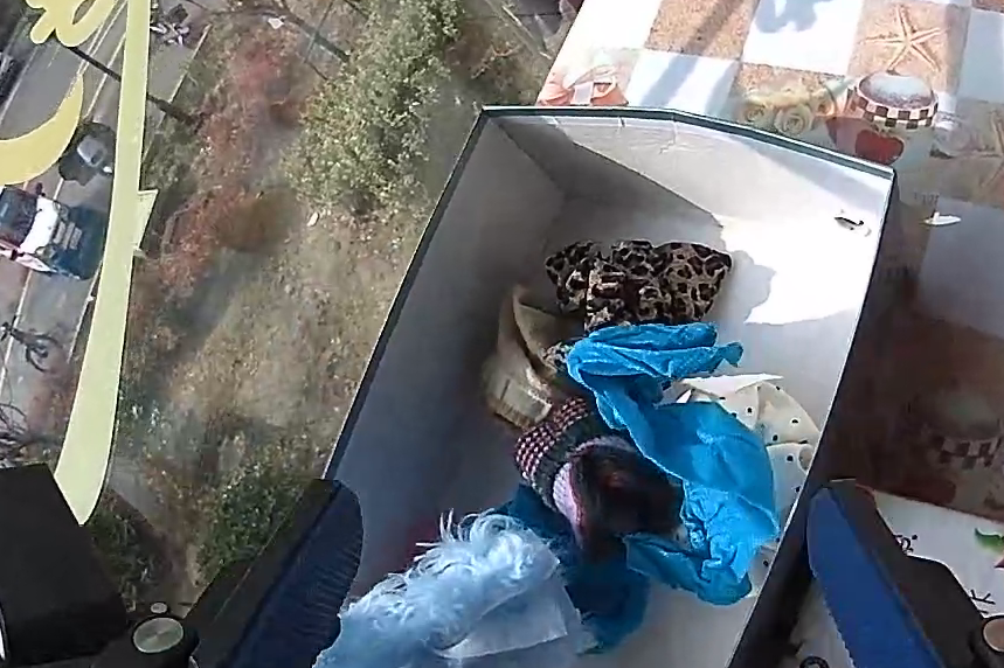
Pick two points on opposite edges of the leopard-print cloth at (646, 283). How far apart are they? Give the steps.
Physical size ~ 8.6 cm
Endpoints: (553, 286), (723, 281)
Apparent size = sqrt((723 - 553)**2 + (286 - 281)**2) = 170 px
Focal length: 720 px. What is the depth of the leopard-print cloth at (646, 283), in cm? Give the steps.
Distance from the camera = focal length * physical size / apparent size = 720 * 8.6 / 170 = 36.4 cm
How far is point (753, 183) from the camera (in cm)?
32.3
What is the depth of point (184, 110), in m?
0.37
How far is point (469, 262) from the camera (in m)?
0.36
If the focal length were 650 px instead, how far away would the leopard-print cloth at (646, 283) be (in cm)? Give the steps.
Distance from the camera = focal length * physical size / apparent size = 650 * 8.6 / 170 = 32.9 cm
